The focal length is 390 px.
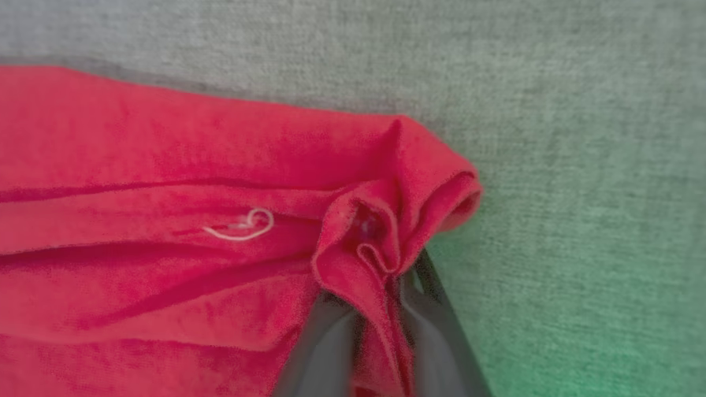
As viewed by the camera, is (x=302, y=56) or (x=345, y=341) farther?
(x=302, y=56)

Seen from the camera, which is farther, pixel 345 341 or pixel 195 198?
pixel 195 198

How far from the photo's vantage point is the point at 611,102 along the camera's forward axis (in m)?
0.075

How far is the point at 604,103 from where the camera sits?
0.075 meters

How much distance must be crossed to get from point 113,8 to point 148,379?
0.316 feet

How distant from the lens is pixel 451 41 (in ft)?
0.265

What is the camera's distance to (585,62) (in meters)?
0.075

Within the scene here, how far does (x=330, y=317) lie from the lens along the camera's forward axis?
73mm

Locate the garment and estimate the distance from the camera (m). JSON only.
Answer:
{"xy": [110, 245], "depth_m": 0.099}

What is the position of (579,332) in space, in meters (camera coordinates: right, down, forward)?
(0.049, 0.029, 0.083)

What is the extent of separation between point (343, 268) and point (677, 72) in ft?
0.256

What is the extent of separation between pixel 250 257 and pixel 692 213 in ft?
0.312

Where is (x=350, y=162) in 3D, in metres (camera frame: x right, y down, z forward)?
(0.000, -0.008, 0.083)

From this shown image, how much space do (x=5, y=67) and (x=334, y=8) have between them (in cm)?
8.6

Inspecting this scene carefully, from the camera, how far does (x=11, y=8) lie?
0.353 ft

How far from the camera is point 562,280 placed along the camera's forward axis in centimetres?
8.2

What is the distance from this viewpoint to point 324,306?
0.250 ft
